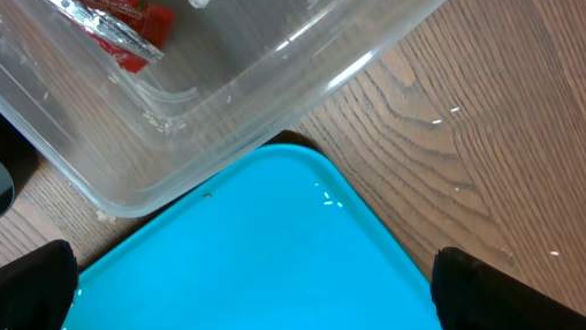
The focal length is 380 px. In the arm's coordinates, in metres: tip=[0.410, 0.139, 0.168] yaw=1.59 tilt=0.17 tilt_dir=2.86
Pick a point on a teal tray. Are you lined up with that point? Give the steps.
Teal tray: pixel (268, 259)
Going straight down, the gripper lands at: (243, 105)
Gap right in the picture ≈ 0.021 m
Gap up in the picture ≈ -0.126 m
Picture right, in the arm's axes = (cos(yaw), sin(yaw)) = (cos(1.59), sin(1.59)) = (-0.019, 1.000)
Picture up, in the arm's axes = (-sin(yaw), cos(yaw)) = (-1.000, -0.019)
Move = gap right × picture right + gap up × picture up = 0.021 × (-0.019, 1.000) + (-0.126) × (-1.000, -0.019) = (0.126, 0.023) m
Goal = tip + move = (0.410, 0.139) + (0.126, 0.023) = (0.536, 0.162) m
Length of the move = √(0.126² + 0.023²) = 0.128 m
Lined up (within 0.02 m)? 0.128 ≥ 0.02, so no
